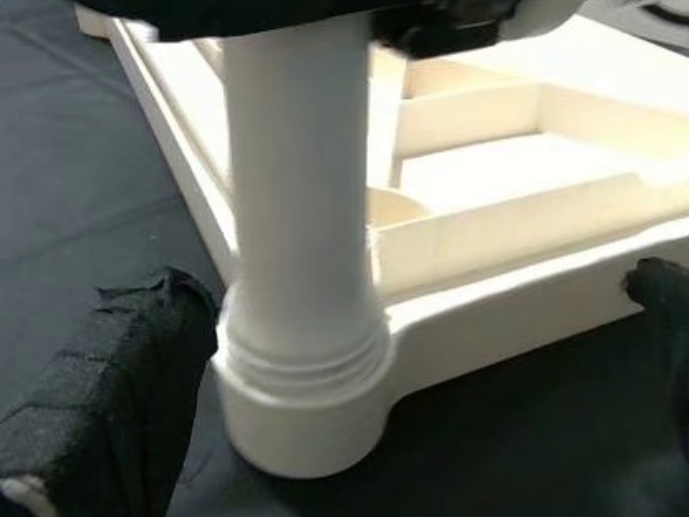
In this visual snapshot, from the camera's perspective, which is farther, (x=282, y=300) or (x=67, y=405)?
(x=282, y=300)

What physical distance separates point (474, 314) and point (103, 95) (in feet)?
1.140

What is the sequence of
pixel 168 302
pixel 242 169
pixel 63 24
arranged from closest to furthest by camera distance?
pixel 168 302 < pixel 242 169 < pixel 63 24

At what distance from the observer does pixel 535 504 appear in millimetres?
200

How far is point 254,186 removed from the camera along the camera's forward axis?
0.527ft

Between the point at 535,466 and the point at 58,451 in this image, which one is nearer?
the point at 58,451

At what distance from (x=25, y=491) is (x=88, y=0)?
83mm

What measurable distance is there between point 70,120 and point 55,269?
16.4 centimetres

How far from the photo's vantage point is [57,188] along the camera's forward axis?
1.167 feet

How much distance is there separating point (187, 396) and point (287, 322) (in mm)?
89

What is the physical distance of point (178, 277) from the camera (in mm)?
94

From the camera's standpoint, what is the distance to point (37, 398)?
0.069 metres

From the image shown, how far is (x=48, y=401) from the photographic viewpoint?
0.223 feet

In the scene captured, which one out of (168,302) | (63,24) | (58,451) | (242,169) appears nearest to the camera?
(58,451)

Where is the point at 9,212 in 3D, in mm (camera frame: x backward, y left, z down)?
(-335, 163, -22)

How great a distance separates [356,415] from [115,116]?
0.309m

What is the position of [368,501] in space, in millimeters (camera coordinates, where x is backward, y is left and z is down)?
(-200, -7, 71)

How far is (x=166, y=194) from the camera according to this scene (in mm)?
350

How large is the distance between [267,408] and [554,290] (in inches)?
3.88

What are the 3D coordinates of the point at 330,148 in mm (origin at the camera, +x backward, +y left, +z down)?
(-154, 3, -25)

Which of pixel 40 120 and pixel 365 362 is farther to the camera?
pixel 40 120

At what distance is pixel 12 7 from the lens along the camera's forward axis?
62.3 centimetres

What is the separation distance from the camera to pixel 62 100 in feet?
1.483
